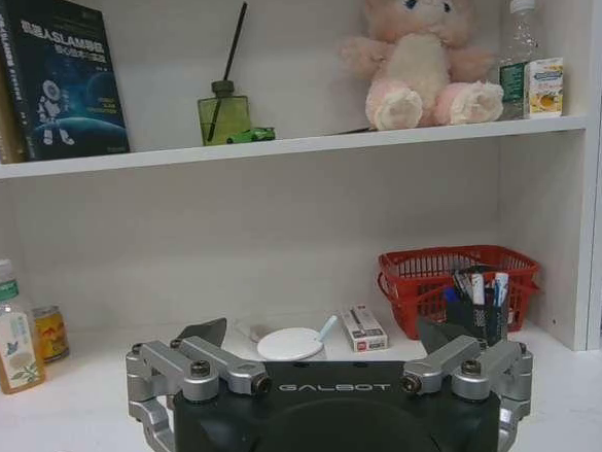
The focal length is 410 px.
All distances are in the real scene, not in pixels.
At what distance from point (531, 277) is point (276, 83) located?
556 millimetres

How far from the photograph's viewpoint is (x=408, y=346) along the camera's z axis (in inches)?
26.17

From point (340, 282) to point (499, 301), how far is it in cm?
33.1

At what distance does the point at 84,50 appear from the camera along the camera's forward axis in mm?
687

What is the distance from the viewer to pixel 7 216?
2.559 feet

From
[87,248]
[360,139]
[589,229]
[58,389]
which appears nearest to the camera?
[360,139]

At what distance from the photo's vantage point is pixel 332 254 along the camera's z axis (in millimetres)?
816

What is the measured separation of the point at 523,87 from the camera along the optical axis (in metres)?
0.598

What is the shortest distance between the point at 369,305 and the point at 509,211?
323mm

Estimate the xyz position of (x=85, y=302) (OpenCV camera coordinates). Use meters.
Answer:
(-0.444, 0.157, 0.830)

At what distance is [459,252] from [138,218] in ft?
2.103

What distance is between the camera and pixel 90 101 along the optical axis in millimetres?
685

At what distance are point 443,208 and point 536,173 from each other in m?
0.181

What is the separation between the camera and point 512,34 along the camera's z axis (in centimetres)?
61.7

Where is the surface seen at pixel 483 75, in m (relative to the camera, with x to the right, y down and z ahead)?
(0.289, -0.239, 0.646)

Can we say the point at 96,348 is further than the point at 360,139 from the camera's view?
Yes

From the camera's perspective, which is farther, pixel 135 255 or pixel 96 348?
pixel 135 255

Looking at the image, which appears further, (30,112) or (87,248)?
(87,248)

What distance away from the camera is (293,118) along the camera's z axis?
2.532ft

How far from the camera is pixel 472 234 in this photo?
0.813 m

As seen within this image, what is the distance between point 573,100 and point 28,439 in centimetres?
84.7

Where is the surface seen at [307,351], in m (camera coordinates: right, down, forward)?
(0.007, 0.148, 0.475)

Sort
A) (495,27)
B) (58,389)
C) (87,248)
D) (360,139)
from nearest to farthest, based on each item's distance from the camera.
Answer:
(360,139), (58,389), (495,27), (87,248)
